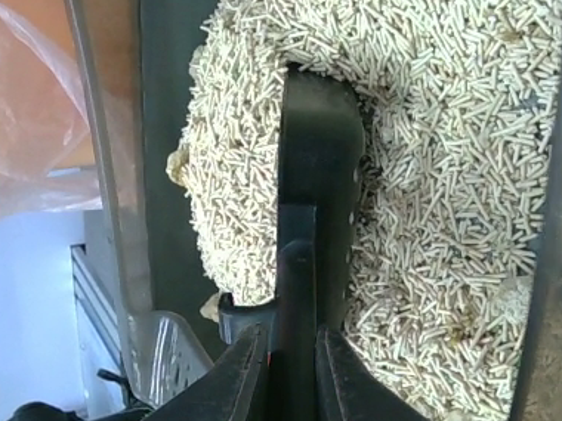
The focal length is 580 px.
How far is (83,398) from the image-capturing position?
870 mm

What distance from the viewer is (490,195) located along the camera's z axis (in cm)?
17.1

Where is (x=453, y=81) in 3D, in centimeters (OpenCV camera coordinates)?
(5.2, -3.8, 17.6)

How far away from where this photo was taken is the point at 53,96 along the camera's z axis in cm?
27.6

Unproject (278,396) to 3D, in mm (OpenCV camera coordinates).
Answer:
(0, 37, 111)

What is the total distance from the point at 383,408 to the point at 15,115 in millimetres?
243

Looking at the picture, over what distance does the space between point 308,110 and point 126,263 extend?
15.5 cm

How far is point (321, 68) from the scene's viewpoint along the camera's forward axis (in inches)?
8.54

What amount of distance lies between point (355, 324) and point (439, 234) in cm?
5.3

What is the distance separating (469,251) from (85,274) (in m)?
0.633

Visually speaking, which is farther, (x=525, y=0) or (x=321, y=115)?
(x=321, y=115)

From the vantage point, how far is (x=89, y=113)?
0.275 metres

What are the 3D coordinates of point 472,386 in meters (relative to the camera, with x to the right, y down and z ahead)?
(0.062, 0.057, 0.181)

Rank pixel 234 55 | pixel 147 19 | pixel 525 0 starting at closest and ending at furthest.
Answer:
pixel 525 0, pixel 234 55, pixel 147 19

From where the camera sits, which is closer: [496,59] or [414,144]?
[496,59]

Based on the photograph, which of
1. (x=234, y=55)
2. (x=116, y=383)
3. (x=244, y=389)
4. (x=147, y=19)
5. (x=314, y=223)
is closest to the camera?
(x=244, y=389)

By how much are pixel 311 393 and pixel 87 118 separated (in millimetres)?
218

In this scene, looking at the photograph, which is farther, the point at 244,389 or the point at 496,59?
the point at 496,59

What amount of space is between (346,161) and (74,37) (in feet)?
0.468

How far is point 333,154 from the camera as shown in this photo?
184 mm

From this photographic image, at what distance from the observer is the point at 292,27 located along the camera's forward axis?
8.87 inches

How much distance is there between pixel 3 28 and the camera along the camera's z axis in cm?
25.0

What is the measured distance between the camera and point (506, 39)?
0.532 feet
